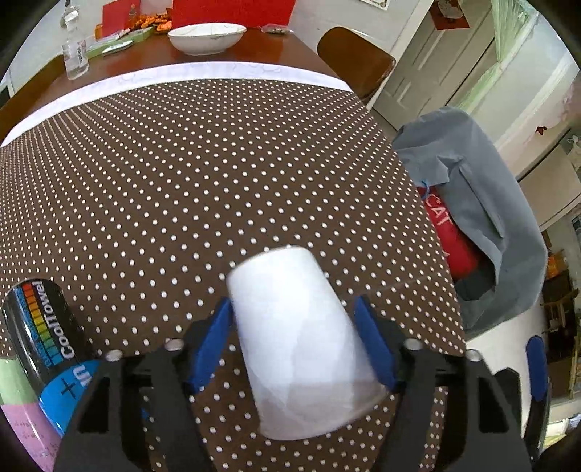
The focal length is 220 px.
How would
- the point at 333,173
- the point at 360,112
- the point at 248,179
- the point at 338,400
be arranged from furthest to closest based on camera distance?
1. the point at 360,112
2. the point at 333,173
3. the point at 248,179
4. the point at 338,400

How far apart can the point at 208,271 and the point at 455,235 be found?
444 millimetres

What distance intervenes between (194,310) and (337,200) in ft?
0.485

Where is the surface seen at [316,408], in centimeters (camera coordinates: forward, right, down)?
(6.7, 0.9, 6.2)

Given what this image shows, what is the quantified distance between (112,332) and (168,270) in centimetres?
6.3

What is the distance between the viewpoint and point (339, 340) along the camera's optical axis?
0.280 feet

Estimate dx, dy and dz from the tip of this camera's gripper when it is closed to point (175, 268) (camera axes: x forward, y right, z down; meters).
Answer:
(0.007, -0.079, -0.017)

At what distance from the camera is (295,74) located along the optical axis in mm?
306

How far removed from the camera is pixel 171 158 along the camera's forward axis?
174mm

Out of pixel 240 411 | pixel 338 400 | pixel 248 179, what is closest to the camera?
pixel 338 400

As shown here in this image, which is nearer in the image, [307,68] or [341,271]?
[341,271]

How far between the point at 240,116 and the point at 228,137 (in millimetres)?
43

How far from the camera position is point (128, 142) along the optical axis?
0.557 feet

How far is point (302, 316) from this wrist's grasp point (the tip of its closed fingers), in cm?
4.2

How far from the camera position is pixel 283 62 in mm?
330

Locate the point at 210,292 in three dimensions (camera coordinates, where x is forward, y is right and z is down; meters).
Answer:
(0.140, -0.054, 0.033)

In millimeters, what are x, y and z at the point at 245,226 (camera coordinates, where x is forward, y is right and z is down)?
(164, -35, -13)

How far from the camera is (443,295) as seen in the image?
0.185 meters

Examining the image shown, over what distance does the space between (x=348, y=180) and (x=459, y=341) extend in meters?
0.207

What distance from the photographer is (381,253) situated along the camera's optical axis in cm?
18.6

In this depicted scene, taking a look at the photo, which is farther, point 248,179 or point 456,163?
point 456,163

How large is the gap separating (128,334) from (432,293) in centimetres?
25.5

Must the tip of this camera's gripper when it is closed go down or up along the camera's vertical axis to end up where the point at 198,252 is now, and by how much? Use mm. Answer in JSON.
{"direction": "up", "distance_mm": 28}

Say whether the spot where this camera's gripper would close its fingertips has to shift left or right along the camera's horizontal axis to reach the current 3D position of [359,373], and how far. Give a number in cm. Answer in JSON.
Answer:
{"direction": "right", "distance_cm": 2.7}

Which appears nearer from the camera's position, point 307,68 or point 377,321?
point 377,321

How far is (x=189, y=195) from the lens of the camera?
163 millimetres

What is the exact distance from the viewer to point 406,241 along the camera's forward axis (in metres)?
0.199
